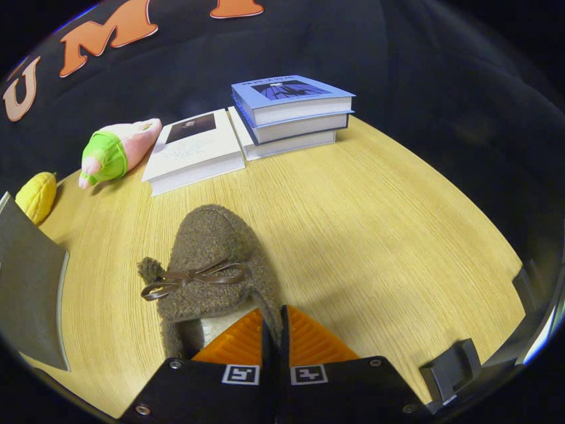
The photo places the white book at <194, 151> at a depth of 32.3 centimeters.
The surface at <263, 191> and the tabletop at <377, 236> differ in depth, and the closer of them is the tabletop at <377, 236>.
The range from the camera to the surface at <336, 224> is 23.5 centimeters.
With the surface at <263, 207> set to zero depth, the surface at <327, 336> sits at -16.8 centimeters.
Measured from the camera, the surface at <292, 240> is 22.4 centimeters away.
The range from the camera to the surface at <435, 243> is 19.8 centimeters.
